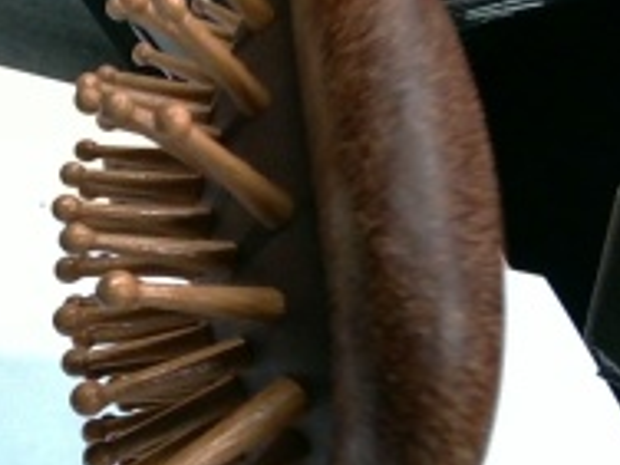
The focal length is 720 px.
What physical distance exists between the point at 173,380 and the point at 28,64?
134.5 centimetres

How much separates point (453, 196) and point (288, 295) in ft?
0.054

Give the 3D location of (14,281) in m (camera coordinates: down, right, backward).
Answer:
(0.019, -0.111, -0.257)

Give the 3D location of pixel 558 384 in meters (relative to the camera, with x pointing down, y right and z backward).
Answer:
(0.095, 0.153, -0.481)

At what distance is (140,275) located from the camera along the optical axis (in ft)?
0.194

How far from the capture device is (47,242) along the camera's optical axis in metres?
0.278

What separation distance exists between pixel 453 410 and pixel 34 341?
232mm

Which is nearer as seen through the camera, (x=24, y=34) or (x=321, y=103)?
(x=321, y=103)

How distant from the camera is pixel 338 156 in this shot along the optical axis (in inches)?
2.06

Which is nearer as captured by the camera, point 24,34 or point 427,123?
point 427,123

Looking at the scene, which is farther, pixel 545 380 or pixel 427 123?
pixel 545 380

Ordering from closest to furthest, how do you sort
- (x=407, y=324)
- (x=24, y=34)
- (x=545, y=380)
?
(x=407, y=324) → (x=545, y=380) → (x=24, y=34)

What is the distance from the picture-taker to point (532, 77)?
1181mm

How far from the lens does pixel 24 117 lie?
0.321m

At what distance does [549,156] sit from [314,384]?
1123 mm

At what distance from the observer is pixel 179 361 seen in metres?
0.056

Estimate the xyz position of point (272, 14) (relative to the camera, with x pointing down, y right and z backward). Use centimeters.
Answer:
(-2.4, -0.4, -7.7)

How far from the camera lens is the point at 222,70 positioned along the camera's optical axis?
0.210ft

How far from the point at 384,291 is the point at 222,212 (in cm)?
1.9

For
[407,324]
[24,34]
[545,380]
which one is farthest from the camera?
[24,34]

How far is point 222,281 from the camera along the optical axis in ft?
0.196

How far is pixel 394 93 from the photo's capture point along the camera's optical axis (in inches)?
2.09
